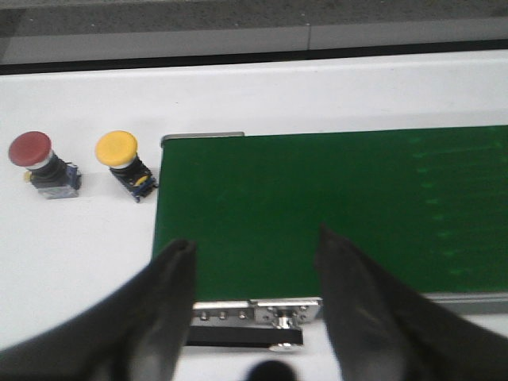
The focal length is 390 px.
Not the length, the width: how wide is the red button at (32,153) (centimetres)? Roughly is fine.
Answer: 4 centimetres
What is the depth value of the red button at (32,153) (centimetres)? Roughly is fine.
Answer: 36 centimetres
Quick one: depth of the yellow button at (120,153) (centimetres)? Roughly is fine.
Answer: 35 centimetres
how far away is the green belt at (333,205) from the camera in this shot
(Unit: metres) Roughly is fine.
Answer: 0.33 metres
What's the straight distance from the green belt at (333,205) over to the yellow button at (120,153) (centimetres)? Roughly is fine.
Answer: 20 centimetres
